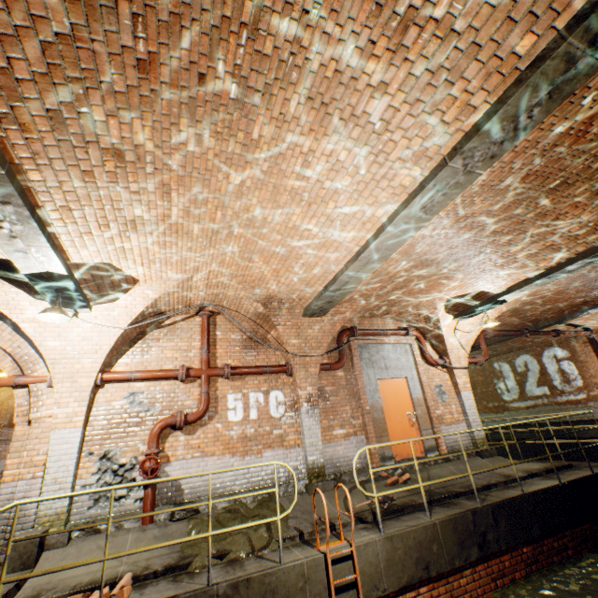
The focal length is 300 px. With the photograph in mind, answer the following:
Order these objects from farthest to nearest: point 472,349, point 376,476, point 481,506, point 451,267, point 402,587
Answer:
point 472,349
point 376,476
point 451,267
point 481,506
point 402,587

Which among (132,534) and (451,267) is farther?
(451,267)

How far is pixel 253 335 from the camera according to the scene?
737 cm

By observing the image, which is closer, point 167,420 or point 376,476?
point 167,420

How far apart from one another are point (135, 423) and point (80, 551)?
6.75 ft

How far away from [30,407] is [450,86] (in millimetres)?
8380

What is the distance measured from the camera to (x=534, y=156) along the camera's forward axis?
13.0ft

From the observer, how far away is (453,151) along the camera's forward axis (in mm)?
3389

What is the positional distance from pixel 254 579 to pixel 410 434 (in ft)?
18.4

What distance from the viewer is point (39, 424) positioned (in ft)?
18.5

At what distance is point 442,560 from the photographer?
5.02 m

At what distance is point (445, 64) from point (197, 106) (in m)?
2.37

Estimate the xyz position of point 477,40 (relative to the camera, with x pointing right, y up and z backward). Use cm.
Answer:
(153, 221, -256)

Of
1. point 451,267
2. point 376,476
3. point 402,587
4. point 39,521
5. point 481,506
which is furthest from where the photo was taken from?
point 376,476

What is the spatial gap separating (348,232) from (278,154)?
1.72 metres

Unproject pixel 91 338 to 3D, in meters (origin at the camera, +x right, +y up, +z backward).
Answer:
(-4.20, -0.80, -6.04)

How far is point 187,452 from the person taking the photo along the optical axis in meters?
6.36

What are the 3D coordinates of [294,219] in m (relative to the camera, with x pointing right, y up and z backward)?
(-0.07, 1.24, -4.64)

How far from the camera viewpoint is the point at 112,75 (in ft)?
8.44

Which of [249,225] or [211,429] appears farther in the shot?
[211,429]

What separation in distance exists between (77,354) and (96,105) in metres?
5.06

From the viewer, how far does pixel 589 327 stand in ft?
45.1

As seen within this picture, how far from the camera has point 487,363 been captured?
18.5 meters
